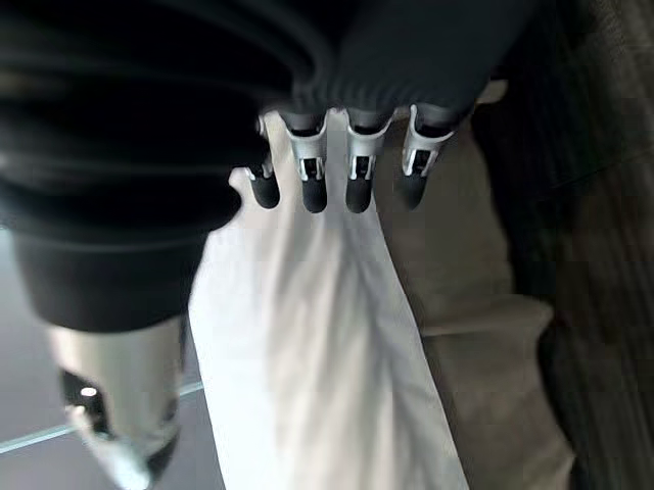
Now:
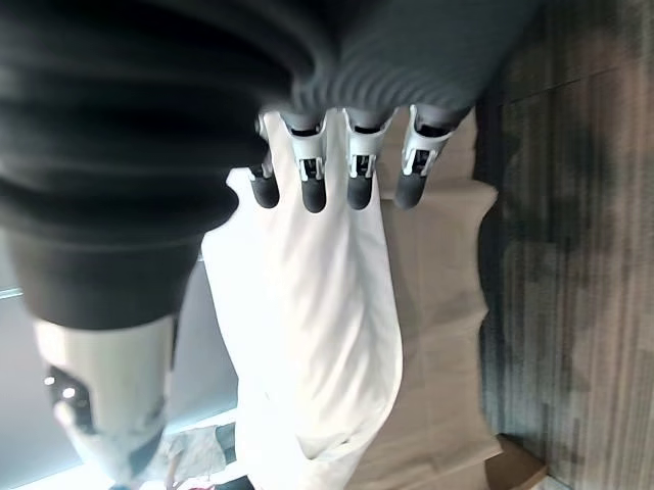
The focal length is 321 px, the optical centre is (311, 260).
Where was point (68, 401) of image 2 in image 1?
on the gripper
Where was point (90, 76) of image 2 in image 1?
on the gripper
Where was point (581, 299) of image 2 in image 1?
out of view
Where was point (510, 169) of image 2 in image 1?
[534, 268]
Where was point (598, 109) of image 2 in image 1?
[617, 202]
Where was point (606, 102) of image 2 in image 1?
[624, 194]
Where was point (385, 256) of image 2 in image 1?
[436, 416]
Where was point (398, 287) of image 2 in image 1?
[458, 450]
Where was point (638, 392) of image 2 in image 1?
out of view
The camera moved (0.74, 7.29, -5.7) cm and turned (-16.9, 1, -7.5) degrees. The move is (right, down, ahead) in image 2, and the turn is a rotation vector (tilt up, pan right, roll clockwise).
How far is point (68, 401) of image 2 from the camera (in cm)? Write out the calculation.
In image 1: it moves with the camera, so can't triangulate
Estimated depth ≈ 7.3 cm
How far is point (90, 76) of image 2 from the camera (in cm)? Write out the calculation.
In image 1: it moves with the camera, so can't triangulate
Estimated depth ≈ 4.6 cm
